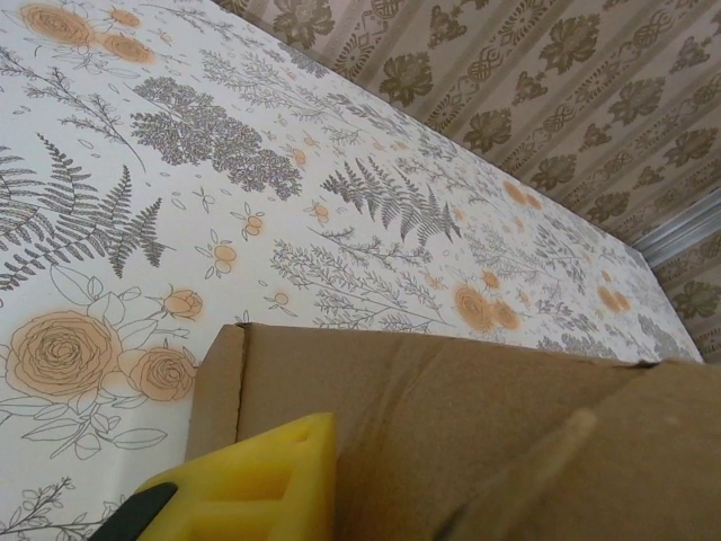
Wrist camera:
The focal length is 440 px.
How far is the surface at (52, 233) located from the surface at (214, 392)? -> approx. 11.6 centimetres
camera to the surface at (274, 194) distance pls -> approx. 31.6 centimetres
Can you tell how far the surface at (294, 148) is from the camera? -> approx. 36.1 centimetres
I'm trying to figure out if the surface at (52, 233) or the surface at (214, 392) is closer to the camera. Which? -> the surface at (214, 392)
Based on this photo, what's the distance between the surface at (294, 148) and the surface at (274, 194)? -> approx. 6.5 centimetres
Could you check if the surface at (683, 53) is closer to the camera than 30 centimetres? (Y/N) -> N
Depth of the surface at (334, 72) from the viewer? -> approx. 48.2 centimetres
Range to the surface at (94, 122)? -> approx. 26.3 centimetres
